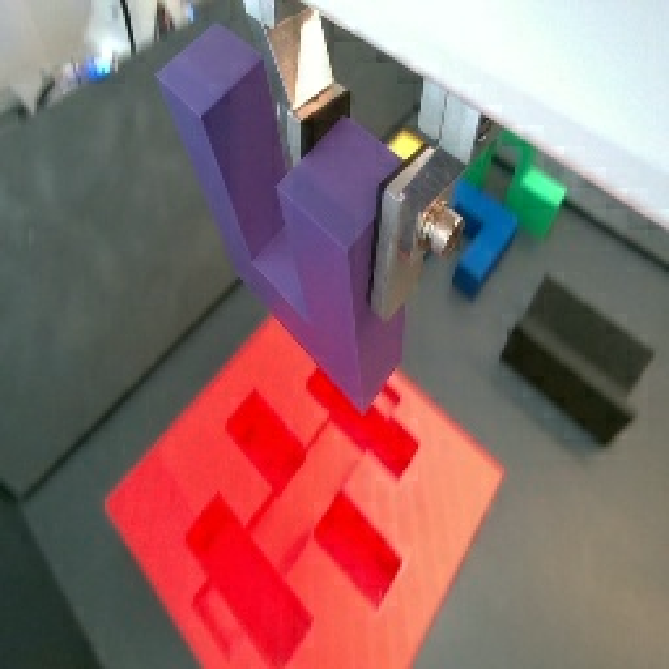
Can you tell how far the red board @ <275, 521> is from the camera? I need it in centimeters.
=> 32.6 cm
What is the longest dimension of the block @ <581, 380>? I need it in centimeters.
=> 13.1 cm
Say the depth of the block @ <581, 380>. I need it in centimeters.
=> 38.4 cm
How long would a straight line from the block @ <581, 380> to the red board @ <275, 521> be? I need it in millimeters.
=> 298 mm
